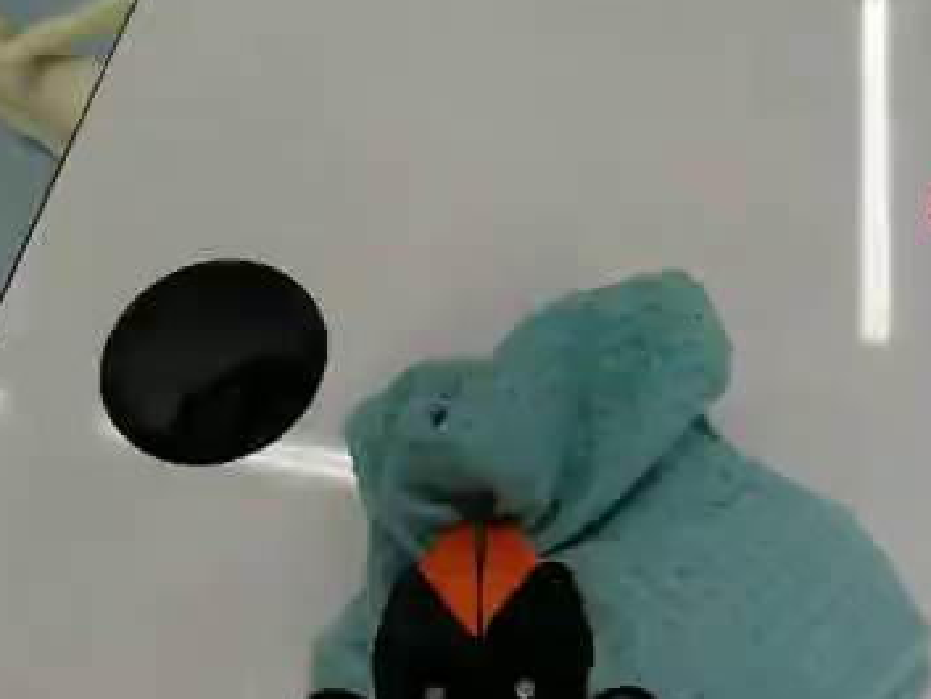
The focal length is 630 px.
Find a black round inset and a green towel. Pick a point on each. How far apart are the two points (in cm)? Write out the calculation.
Black round inset: pixel (214, 362), depth ≈ 24.8 cm
Green towel: pixel (742, 597), depth ≈ 18.5 cm
Offset across the image ≈ 19.7 cm
Depth offset = 24.8 - 18.5 = 6.3 cm
Total distance = sqrt(offset across the image^2 + depth offset^2) = sqrt(19.7^2 + 6.3^2) = 20.7 cm
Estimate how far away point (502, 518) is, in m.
0.154
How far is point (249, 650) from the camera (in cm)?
21.4
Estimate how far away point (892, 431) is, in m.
0.236
